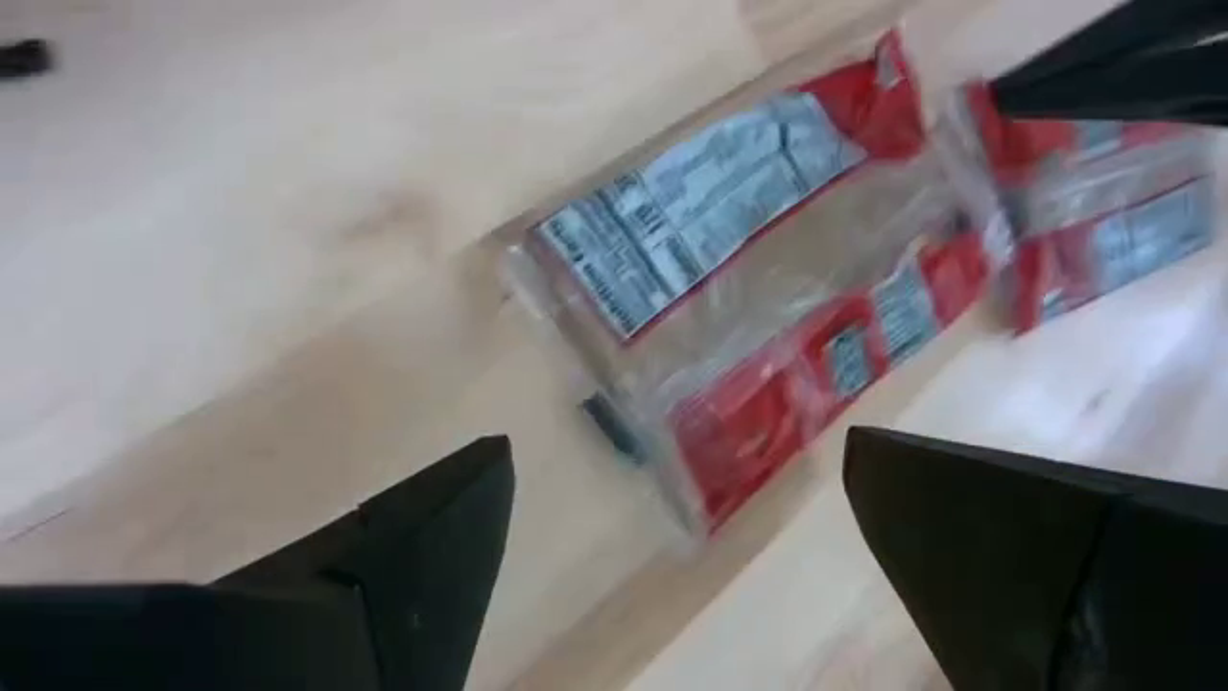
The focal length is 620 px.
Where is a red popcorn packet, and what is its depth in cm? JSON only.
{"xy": [770, 262], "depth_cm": 19.3}
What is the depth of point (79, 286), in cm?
13.1
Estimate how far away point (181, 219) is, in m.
0.14
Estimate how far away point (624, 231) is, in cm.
17.2
